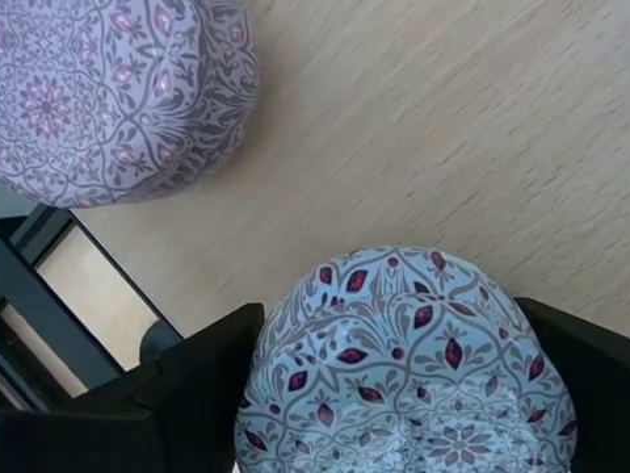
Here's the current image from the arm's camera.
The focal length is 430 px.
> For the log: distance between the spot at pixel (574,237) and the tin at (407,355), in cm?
5.7
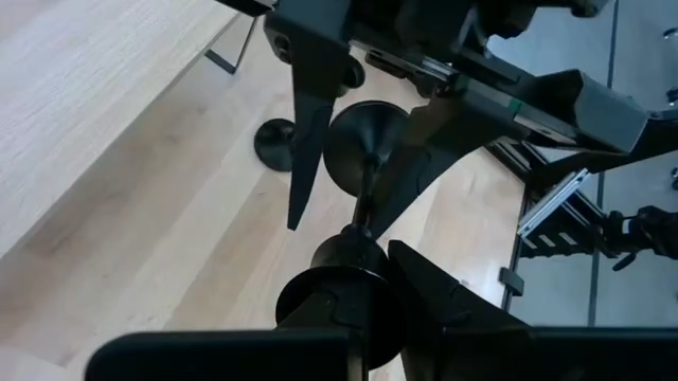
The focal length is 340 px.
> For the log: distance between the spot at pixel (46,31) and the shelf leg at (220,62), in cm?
22.2
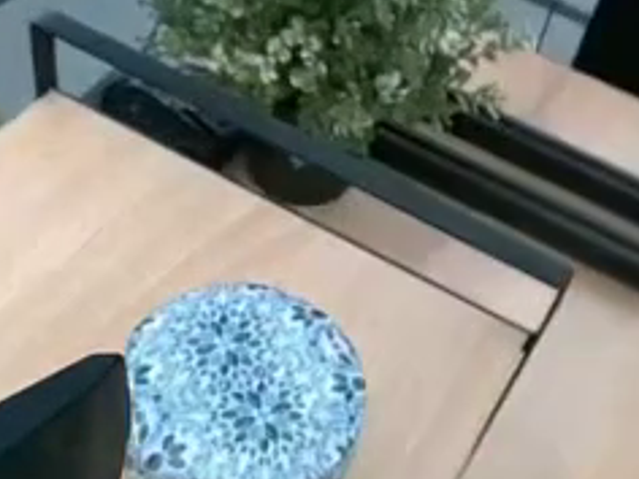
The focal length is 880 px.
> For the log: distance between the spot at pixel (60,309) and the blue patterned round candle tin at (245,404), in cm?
8.5
